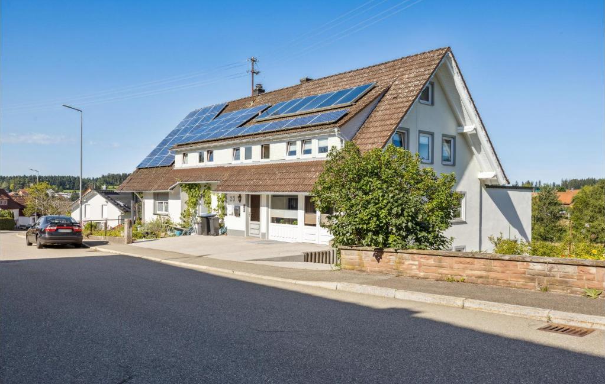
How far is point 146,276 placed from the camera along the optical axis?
13.3m

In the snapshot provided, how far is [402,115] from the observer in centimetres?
2009

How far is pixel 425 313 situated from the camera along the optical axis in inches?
331

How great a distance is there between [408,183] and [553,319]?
231 inches

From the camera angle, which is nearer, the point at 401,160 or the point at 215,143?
the point at 401,160

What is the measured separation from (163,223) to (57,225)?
7.35 metres

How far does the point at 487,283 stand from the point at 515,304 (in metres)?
1.91

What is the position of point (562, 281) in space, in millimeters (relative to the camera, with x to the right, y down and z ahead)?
(4845, 1679, 9211)

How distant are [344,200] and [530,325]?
659 centimetres

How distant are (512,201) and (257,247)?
589 inches

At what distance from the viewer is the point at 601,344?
253 inches

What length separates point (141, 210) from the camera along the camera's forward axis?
34.3 meters

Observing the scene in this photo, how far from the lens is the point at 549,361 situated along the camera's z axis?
569 centimetres

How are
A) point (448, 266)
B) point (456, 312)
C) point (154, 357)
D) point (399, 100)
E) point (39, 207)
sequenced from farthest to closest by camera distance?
point (39, 207)
point (399, 100)
point (448, 266)
point (456, 312)
point (154, 357)

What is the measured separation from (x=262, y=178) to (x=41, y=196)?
59.2 meters

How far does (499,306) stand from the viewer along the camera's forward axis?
8391 mm

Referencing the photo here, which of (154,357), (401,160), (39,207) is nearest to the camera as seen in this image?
(154,357)

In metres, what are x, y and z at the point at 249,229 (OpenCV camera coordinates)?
(-2.70, 1.93, 25.13)

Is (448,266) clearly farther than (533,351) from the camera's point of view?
Yes

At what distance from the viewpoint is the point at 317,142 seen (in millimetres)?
22062

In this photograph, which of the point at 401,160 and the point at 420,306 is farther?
the point at 401,160

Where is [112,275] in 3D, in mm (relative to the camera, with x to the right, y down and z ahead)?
(-5136, 2259, 13360)

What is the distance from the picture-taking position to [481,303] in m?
8.63
